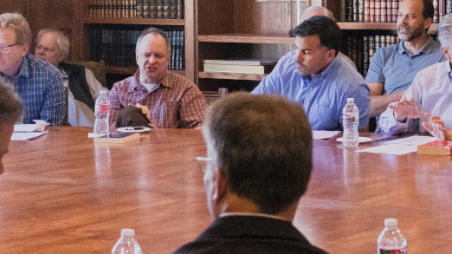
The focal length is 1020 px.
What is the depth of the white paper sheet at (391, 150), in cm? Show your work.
Opposite edges: (365, 148), (415, 151)
Real size ≈ 22.6 cm
Size in pixels = √((415 − 365)² + (151 − 148)²) = 50 px
Depth = focal length × real size ÷ size in pixels = 1020 × 22.6 ÷ 50 = 461.0 cm
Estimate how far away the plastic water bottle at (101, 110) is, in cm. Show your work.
Opposite edges: (101, 89), (101, 136)
Real size ≈ 23.1 cm
Size in pixels = 136 − 89 = 47 px
Depth = focal length × real size ÷ size in pixels = 1020 × 23.1 ÷ 47 = 501.3 cm
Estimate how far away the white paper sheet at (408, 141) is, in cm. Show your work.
Opposite edges: (387, 141), (433, 141)
Real size ≈ 21.4 cm
Size in pixels = 433 − 387 = 46 px
Depth = focal length × real size ÷ size in pixels = 1020 × 21.4 ÷ 46 = 474.5 cm
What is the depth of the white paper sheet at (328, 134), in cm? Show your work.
Opposite edges: (312, 131), (340, 131)
Real size ≈ 14.2 cm
Size in pixels = 340 − 312 = 28 px
Depth = focal length × real size ÷ size in pixels = 1020 × 14.2 ÷ 28 = 517.3 cm
